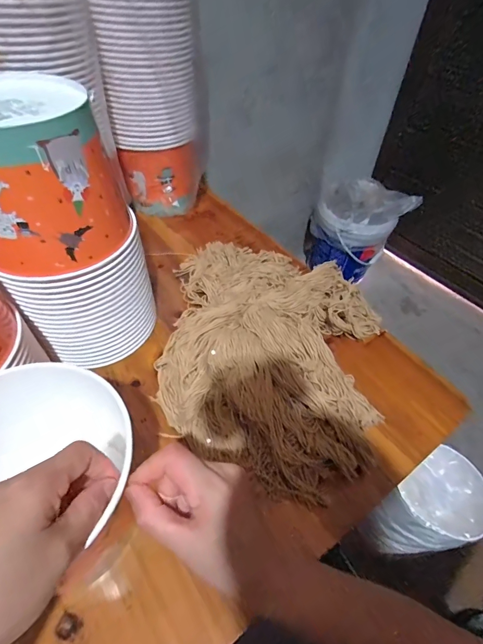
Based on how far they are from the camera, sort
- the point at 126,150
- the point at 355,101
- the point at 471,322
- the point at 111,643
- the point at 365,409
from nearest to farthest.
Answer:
the point at 111,643
the point at 365,409
the point at 126,150
the point at 355,101
the point at 471,322

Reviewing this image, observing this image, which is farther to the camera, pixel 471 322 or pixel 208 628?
pixel 471 322

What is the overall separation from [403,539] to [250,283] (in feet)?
1.948

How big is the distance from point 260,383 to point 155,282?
0.912ft

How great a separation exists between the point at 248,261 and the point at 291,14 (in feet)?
3.560

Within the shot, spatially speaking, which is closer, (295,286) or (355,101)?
(295,286)

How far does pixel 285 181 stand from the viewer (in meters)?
1.543

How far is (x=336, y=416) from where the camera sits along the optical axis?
36.7cm

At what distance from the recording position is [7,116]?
0.291 m

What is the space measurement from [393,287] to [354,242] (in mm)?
431

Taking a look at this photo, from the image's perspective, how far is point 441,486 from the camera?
64.6 centimetres

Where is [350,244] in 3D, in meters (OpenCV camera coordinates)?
(0.419, -0.299, 1.324)

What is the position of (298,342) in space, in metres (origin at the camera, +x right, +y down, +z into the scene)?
(0.068, 0.024, 0.410)

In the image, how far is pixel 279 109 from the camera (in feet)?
4.445

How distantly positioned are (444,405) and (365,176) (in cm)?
113.5

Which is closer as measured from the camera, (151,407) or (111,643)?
(111,643)

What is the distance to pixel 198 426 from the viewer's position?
0.392 metres

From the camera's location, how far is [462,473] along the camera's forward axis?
2.186 feet

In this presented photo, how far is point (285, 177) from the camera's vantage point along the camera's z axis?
1529 millimetres

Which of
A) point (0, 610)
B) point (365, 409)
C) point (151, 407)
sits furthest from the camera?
point (151, 407)

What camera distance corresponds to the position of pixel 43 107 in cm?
30.4

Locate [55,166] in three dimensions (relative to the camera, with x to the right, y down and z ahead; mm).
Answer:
(-154, -128, 286)

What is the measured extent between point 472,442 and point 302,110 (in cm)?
128.8
